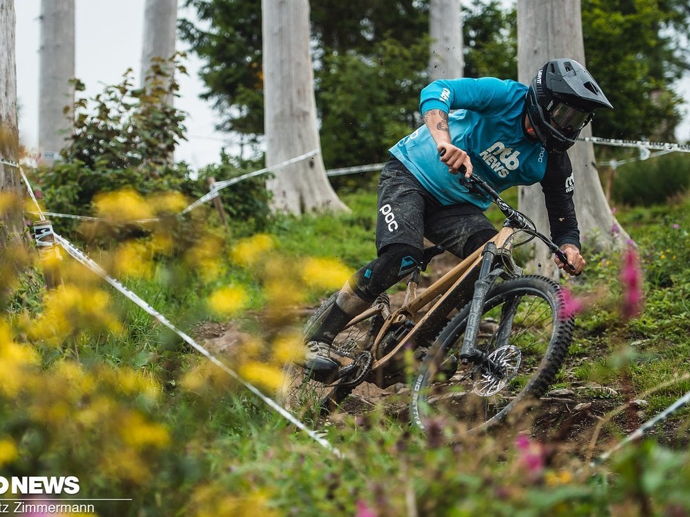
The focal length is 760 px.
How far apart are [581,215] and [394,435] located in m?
5.16

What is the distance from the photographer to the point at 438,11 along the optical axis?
713 inches

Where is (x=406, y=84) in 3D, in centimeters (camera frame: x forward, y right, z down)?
(2035, 164, -467)

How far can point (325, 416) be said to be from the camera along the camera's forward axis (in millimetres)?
4292

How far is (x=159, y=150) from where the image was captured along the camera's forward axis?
8291 mm

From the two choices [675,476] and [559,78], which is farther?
[559,78]

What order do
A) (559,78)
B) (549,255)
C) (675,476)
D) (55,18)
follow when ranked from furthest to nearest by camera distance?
(55,18) > (549,255) > (559,78) > (675,476)

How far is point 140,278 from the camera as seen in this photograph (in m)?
5.54

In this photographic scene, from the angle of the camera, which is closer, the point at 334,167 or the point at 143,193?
the point at 143,193

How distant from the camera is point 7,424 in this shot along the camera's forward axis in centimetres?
252

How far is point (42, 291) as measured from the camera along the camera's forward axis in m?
4.47

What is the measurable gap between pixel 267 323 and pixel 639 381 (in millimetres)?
2923

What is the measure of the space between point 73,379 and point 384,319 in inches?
76.8

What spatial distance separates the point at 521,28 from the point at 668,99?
34.9ft

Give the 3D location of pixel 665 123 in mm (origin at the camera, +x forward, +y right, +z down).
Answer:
(16278, 6863, -2888)

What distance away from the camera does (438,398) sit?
178 inches

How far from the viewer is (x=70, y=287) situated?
133 inches

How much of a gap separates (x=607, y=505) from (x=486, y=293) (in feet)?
5.36

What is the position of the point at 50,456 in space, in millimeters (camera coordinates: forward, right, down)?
(2385, -932, 625)

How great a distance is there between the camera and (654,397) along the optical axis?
176 inches

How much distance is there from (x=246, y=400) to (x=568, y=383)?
7.67 feet

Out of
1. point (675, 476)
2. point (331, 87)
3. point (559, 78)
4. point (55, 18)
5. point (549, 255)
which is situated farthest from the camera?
point (331, 87)

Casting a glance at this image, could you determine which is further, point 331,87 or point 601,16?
point 331,87
